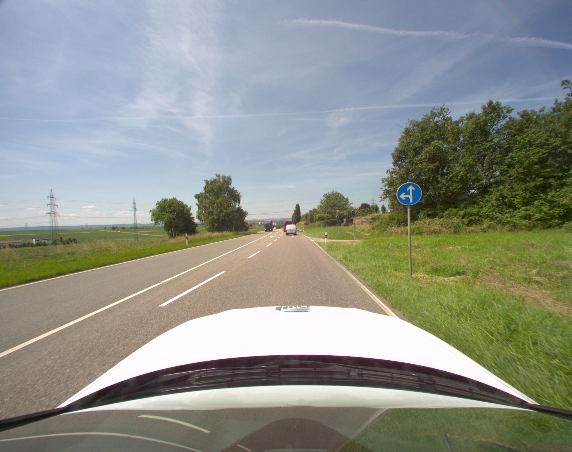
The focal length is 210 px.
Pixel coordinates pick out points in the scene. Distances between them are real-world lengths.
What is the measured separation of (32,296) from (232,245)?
1354 cm

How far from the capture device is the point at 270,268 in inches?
308

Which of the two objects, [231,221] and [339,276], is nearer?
[339,276]

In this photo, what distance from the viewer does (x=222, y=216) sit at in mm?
40520

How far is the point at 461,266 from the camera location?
6.43 metres

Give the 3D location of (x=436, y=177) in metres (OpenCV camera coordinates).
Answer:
(14.47, -4.58, 21.16)

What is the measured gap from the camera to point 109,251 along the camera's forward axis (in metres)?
13.3

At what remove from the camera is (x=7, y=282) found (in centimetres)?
608

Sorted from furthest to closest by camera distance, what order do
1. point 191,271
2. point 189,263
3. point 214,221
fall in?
1. point 214,221
2. point 189,263
3. point 191,271

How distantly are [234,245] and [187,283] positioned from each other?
12745mm

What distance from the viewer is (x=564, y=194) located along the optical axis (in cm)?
1490

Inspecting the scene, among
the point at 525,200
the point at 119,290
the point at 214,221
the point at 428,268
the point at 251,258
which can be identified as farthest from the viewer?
the point at 214,221

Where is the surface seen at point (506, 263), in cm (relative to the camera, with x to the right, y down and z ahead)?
(591, 105, 585)

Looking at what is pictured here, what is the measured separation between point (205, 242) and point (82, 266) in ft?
48.1

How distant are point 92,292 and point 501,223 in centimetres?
2383

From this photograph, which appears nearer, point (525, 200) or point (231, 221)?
point (525, 200)

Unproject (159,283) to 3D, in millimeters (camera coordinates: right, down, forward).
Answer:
(-3625, 1622, 5956)

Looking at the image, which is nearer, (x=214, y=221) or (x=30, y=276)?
(x=30, y=276)

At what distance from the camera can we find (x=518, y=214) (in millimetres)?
16032

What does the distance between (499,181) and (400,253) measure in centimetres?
1535

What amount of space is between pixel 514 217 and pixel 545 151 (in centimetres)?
509

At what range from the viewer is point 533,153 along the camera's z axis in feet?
52.1

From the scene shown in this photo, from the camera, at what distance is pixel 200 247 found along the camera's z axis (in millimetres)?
17386
